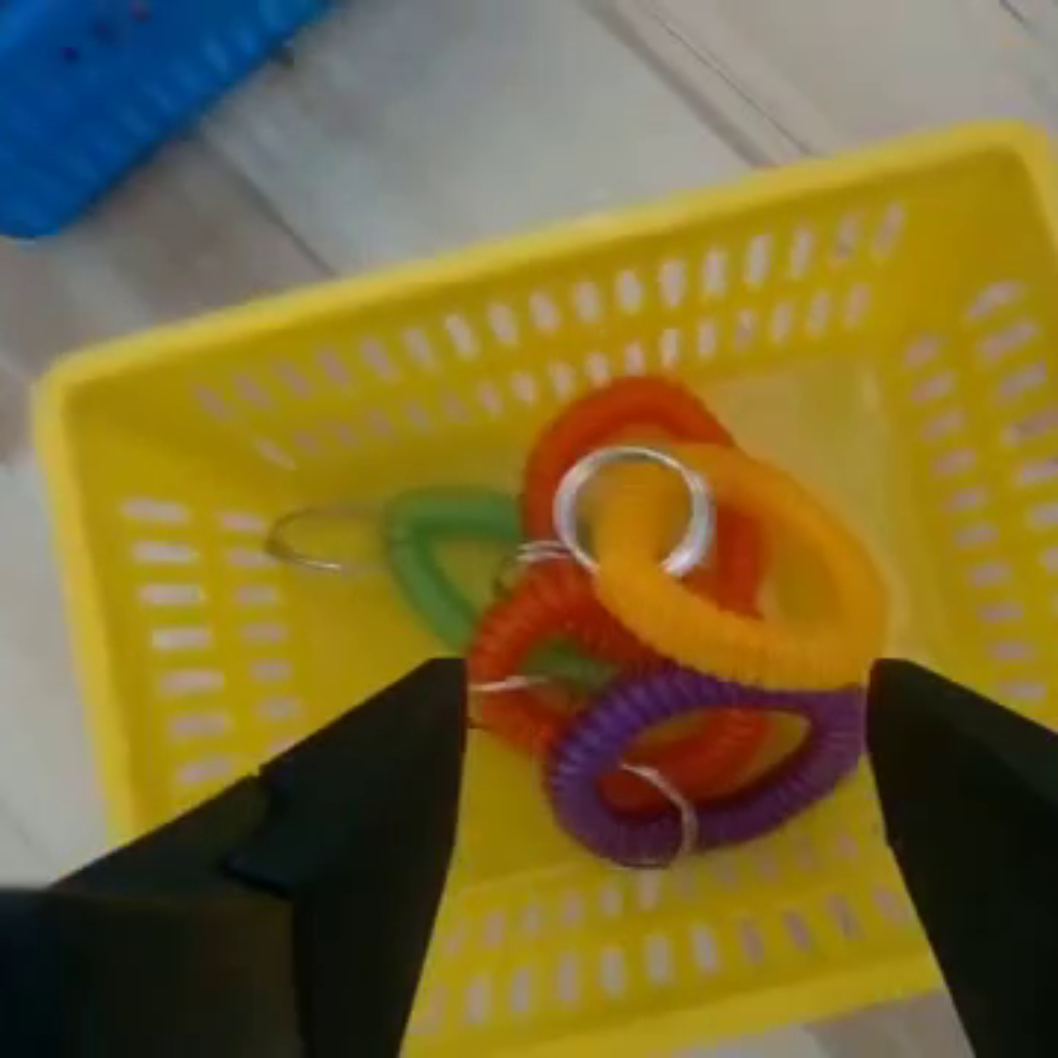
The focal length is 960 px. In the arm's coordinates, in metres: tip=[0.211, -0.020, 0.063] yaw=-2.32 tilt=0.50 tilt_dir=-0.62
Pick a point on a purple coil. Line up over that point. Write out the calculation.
Purple coil: at (645, 700)
Spot straight below the gripper: (662, 685)
Error right in the image ≈ -0.003 m
Error up in the image ≈ -0.003 m
Image right, in the arm's axes = (cos(yaw), sin(yaw)) = (cos(-2.32), sin(-2.32)) = (-0.681, -0.732)
Image up, in the arm's axes = (-sin(yaw), cos(yaw)) = (0.732, -0.681)
Move = error right × image right + error up × image up = -0.003 × (-0.681, -0.732) + (-0.003) × (0.732, -0.681) = (0.000, 0.004) m
Target = tip + move = (0.211, -0.020) + (0.000, 0.004) = (0.211, -0.016) m
Length of the move = √(0.000² + 0.004²) = 0.004 m
Lined up before moving (within 0.02 m)? 0.004 < 0.02, so yes
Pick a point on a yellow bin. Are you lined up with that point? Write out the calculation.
Yellow bin: at (859, 292)
Spot straight below the gripper: (662, 685)
Error right in the image ≈ 0.035 m
Error up in the image ≈ 0.068 m
Image right, in the arm's axes = (cos(yaw), sin(yaw)) = (cos(-2.32), sin(-2.32)) = (-0.681, -0.732)
Image up, in the arm's axes = (-sin(yaw), cos(yaw)) = (0.732, -0.681)
Move = error right × image right + error up × image up = 0.035 × (-0.681, -0.732) + 0.068 × (0.732, -0.681) = (0.026, -0.072) m
Target = tip + move = (0.211, -0.020) + (0.026, -0.072) = (0.237, -0.092) m
Length of the move = √(0.026² + (-0.072)²) = 0.077 m
Lined up (within 0.02 m)? 0.077 ≥ 0.02, so no
